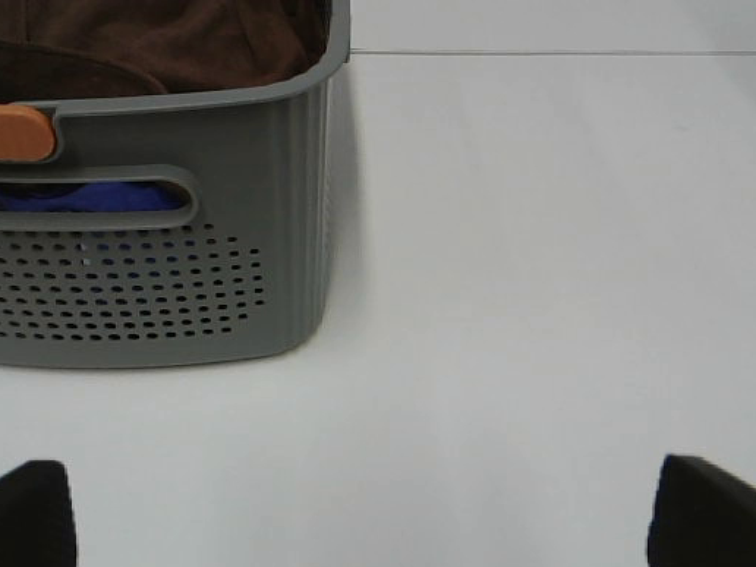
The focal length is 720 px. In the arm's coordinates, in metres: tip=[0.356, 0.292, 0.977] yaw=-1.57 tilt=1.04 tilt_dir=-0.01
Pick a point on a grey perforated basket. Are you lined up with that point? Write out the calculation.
Grey perforated basket: pixel (119, 293)
Going straight down, the gripper lands: below the image
Error right in the image ~ -0.122 m
Error up in the image ~ 0.198 m
Image right, in the arm's axes = (cos(yaw), sin(yaw)) = (cos(-1.57), sin(-1.57)) = (0.001, -1.000)
Image up, in the arm's axes = (-sin(yaw), cos(yaw)) = (1.000, 0.001)
Move = error right * image right + error up * image up = -0.122 * (0.001, -1.000) + 0.198 * (1.000, 0.001) = (0.198, 0.122) m
Goal = tip + move = (0.356, 0.292) + (0.198, 0.122) = (0.554, 0.414) m
Distance to move = sqrt(0.198**2 + 0.122**2) = 0.233 m
Lined up (within 0.02 m)? 0.233 >= 0.02, so no
